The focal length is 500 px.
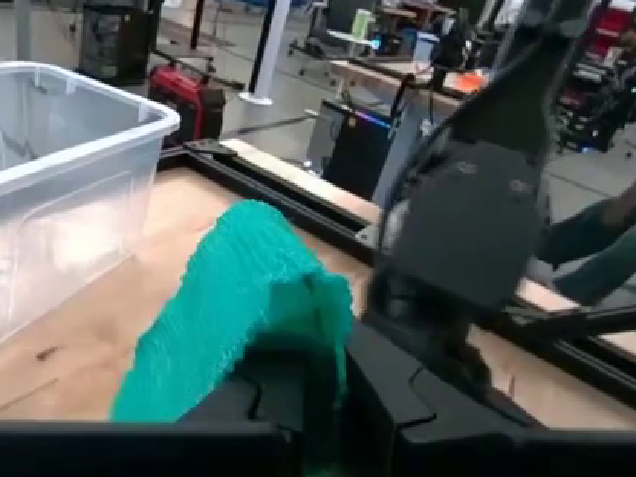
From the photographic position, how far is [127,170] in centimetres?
39.8

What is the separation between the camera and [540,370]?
1.708 ft

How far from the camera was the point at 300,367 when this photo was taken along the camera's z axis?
0.248ft

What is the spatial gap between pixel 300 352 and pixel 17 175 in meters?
0.263

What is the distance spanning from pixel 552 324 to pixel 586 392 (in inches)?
2.74

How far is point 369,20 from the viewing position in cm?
388.7

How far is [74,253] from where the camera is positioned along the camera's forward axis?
15.13 inches

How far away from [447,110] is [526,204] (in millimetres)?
1753

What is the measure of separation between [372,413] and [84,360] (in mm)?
345

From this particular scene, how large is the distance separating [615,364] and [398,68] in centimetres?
187.0

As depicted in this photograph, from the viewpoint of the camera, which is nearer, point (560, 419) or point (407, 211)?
point (407, 211)

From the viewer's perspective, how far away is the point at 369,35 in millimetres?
3963

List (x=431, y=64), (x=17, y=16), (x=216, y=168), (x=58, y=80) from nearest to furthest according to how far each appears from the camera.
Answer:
(x=58, y=80) → (x=216, y=168) → (x=431, y=64) → (x=17, y=16)

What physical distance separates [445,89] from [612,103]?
593 millimetres

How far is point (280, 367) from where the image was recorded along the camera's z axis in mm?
75

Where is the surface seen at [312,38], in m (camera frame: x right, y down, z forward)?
(-0.067, -1.950, 4.886)

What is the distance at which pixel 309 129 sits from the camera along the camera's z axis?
3.673 metres

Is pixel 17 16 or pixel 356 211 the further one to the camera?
pixel 17 16

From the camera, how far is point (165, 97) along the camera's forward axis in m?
2.707

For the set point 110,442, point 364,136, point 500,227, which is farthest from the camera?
point 364,136

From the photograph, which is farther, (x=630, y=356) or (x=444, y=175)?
(x=630, y=356)

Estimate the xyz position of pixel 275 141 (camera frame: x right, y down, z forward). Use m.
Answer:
(-0.284, -0.635, 3.246)

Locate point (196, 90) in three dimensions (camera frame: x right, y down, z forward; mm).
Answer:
(-643, -775, 2555)
